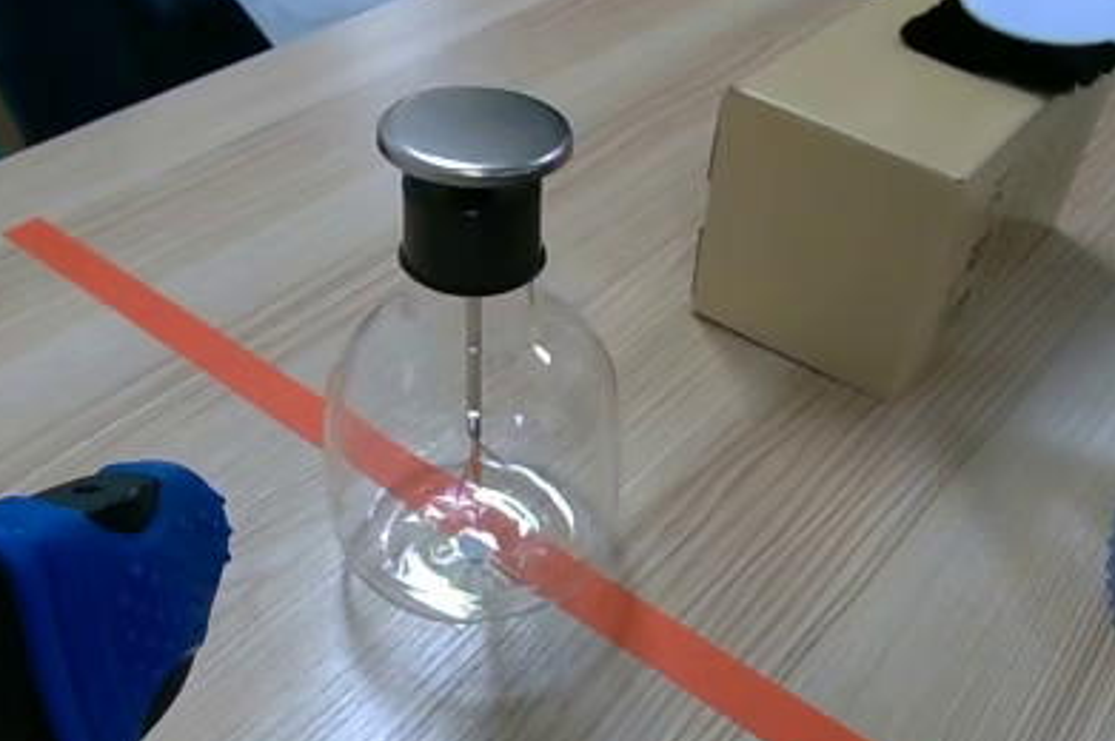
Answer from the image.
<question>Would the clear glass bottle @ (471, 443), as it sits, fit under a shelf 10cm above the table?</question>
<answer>no</answer>
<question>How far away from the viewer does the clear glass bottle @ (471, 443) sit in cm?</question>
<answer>32.3</answer>
